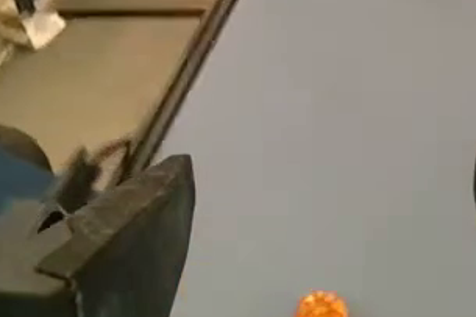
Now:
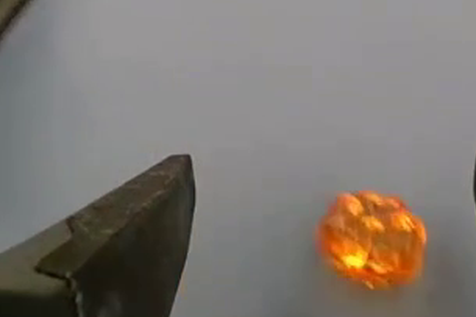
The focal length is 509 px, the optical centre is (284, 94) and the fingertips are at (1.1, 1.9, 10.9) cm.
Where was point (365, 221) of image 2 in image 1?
[317, 308]
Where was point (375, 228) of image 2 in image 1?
[322, 311]
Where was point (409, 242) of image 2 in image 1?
out of view
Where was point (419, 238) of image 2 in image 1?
[344, 316]
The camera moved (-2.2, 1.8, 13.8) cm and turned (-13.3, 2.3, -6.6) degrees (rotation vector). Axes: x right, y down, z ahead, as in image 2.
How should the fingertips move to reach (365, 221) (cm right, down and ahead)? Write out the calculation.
Same point in image 1: (317, 308)
Lens distortion: small
Corrected for the turn = (317, 308) rotated by (13.3, -2.3, 6.6) degrees = (278, 180)
Parallax in x = 278 - 365 = -87 px
Pixels from centre = 278 - 284 = -6 px
Depth = (focal length * move right - pixels from centre * move ahead) / parallax = (509 * (-2.2) - (-6) * 13.8) / (-87) = (-1119.8 - (-82.8)) / (-87) = -1037 / (-87) = 11.9 cm
Right of the camera = (x - centre x) * depth / focal length = (365 - 284) * 11.9 / 509 = 1.9 cm
Down from the camera = (y - centre y) * depth / focal length = (221 - 94) * 11.9 / 509 = 3.0 cm
Offset = (right, down, depth) - fingertips = (1.9, 3.0, 11.9) - (1.1, 1.9, 10.9) = (0.8, 1.1, 1.0) cm
Would the fingertips close on that exact spot? maybe
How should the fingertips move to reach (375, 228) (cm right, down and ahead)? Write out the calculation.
Same point in image 1: (322, 311)
Lens distortion: small
Corrected for the turn = (322, 311) rotated by (13.3, -2.3, 6.6) degrees = (283, 183)
Parallax in x = 283 - 375 = -92 px
Pixels from centre = 283 - 284 = -1 px
Depth = (focal length * move right - pixels from centre * move ahead) / parallax = (509 * (-2.2) - (-1) * 13.8) / (-92) = (-1119.8 - (-13.8)) / (-92) = -1106 / (-92) = 12.0 cm
Right of the camera = (x - centre x) * depth / focal length = (375 - 284) * 12.0 / 509 = 2.1 cm
Down from the camera = (y - centre y) * depth / focal length = (228 - 94) * 12.0 / 509 = 3.2 cm
Offset = (right, down, depth) - fingertips = (2.1, 3.2, 12.0) - (1.1, 1.9, 10.9) = (1.0, 1.3, 1.1) cm
Would the fingertips close on that exact spot? maybe
